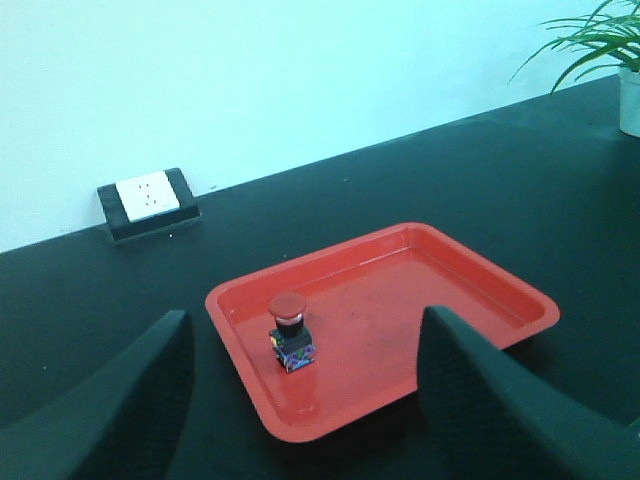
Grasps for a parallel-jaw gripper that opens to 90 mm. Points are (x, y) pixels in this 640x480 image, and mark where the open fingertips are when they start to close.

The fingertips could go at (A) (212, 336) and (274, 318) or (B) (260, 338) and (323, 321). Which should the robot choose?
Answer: B

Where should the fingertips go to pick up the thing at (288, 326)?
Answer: [[262, 331], [318, 322]]

